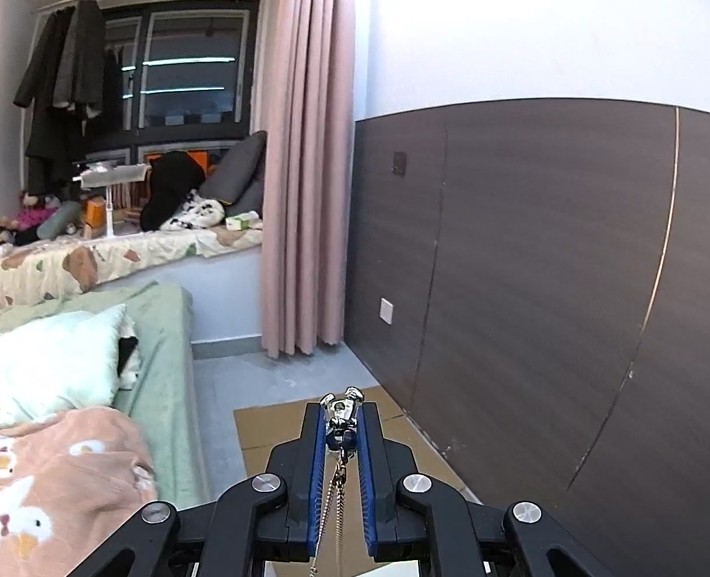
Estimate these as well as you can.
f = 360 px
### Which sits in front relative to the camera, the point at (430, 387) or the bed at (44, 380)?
bed at (44, 380)

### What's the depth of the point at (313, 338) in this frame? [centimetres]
177.7

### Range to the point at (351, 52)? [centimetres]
139.5

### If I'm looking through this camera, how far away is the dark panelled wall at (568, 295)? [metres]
0.732

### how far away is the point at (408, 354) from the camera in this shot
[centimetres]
138.8

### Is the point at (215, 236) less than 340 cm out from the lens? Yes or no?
Yes.

